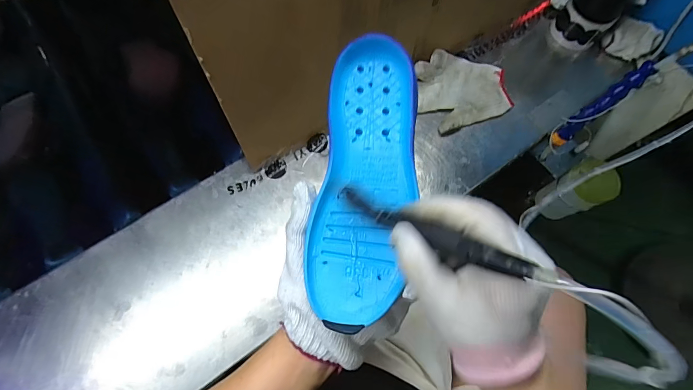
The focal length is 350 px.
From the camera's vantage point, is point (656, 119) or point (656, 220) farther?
point (656, 220)

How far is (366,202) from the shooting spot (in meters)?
0.288

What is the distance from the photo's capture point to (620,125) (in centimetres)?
71.4

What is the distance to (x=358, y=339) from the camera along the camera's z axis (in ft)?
0.941

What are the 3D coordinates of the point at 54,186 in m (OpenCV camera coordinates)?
(-0.445, -0.013, 0.535)

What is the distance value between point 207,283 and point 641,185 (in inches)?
48.66

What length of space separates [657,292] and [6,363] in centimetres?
152.8

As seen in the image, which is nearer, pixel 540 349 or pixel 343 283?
pixel 540 349

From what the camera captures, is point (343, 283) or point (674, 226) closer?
point (343, 283)

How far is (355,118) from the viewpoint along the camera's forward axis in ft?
0.965

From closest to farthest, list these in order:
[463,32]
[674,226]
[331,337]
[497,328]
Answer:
[497,328]
[331,337]
[463,32]
[674,226]

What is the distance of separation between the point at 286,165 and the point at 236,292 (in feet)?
0.624

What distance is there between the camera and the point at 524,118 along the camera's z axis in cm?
55.7

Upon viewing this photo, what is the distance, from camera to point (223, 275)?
47.5cm

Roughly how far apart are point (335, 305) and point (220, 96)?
0.792 ft

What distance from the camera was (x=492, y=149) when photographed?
0.547 meters

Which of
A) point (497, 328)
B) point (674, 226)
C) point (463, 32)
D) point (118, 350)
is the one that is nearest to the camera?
point (497, 328)

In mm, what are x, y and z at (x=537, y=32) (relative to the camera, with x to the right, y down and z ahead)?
(329, -280, 604)

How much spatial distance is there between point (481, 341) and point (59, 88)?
738mm

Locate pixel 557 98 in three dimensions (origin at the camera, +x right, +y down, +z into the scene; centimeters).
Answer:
(34.5, -15.8, 57.4)

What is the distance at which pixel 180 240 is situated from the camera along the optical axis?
484mm

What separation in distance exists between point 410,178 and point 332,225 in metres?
0.073

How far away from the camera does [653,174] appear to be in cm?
103.0
